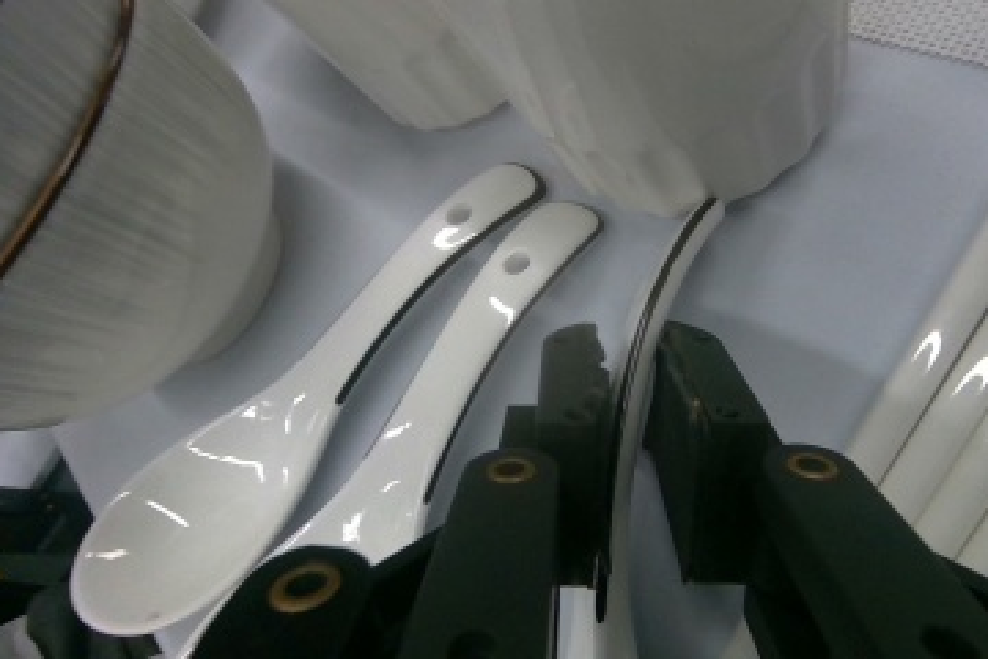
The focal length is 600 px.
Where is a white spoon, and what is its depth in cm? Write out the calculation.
Position in the image: (185, 528)
Edge pixels: (91, 622), (533, 180)
Size in the image = sqrt((533 - 91)^2 + (622 - 180)^2) = 625 px
True size: about 13.2 cm
Distance = focal length * true size / size in the image = 600 * 13.2 / 625 = 12.7 cm
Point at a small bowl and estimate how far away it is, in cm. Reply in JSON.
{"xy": [135, 237], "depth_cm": 11.5}
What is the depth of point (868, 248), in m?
0.106
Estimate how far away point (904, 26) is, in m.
0.117
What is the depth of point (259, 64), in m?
0.214
